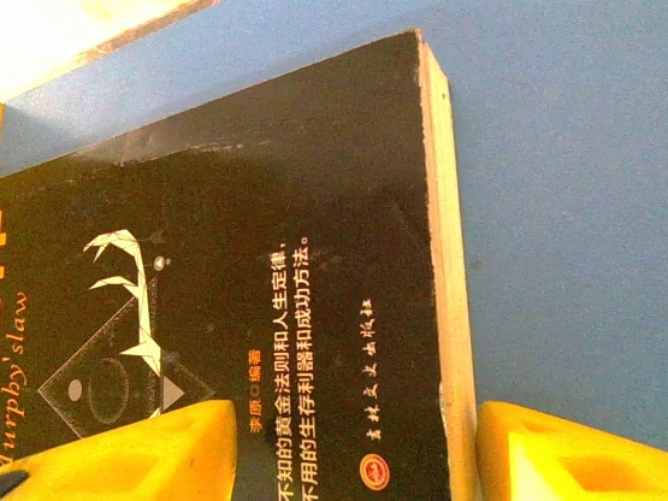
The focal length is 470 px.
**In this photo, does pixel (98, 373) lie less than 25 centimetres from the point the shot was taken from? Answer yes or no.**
Yes

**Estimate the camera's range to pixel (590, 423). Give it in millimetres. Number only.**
85

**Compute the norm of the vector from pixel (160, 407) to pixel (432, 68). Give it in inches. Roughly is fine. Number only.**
4

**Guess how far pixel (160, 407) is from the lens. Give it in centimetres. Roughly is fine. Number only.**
12

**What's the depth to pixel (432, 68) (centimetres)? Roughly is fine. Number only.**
10

